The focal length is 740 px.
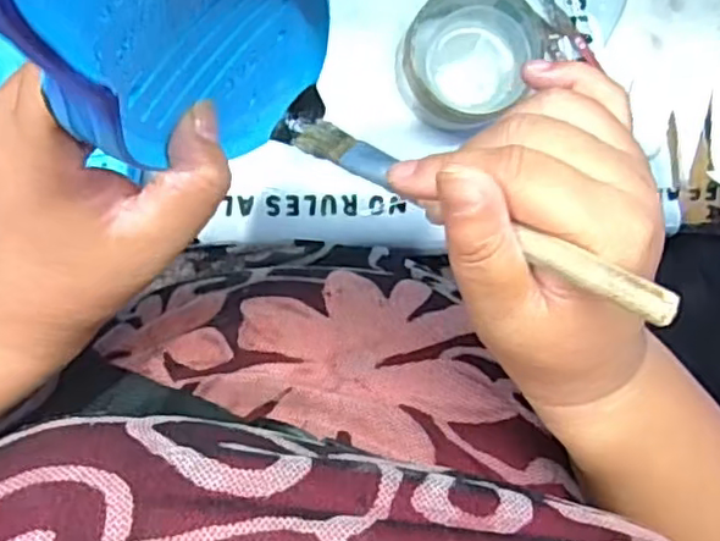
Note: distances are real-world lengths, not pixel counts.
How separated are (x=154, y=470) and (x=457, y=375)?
161 millimetres

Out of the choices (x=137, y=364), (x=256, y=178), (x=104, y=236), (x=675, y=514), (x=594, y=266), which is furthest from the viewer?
(x=256, y=178)

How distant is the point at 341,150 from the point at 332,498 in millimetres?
128

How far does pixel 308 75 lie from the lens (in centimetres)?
29.7

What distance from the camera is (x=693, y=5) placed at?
1.621 feet

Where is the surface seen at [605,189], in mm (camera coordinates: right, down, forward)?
(77, -25, 233)

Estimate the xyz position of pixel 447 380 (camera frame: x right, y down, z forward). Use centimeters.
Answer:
(3.9, 4.9, 33.5)

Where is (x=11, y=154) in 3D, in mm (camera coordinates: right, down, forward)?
(-105, -35, 225)

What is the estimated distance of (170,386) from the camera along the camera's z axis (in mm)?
322

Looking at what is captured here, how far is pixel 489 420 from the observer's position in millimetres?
326

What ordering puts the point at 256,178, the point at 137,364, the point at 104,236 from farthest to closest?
the point at 256,178, the point at 137,364, the point at 104,236

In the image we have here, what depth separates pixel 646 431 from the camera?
0.275 m

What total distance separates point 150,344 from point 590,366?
19.7 cm

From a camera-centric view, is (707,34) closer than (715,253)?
Yes

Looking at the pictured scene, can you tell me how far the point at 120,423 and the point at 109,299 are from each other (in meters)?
0.047

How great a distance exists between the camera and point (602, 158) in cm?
24.1

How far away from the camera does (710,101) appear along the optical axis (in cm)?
50.5

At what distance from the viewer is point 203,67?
0.241m

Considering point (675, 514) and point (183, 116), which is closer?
point (183, 116)

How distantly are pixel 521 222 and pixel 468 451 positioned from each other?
12.0cm

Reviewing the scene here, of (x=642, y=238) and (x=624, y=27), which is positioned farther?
(x=624, y=27)

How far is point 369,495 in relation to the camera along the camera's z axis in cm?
23.2

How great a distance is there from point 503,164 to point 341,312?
0.473 ft
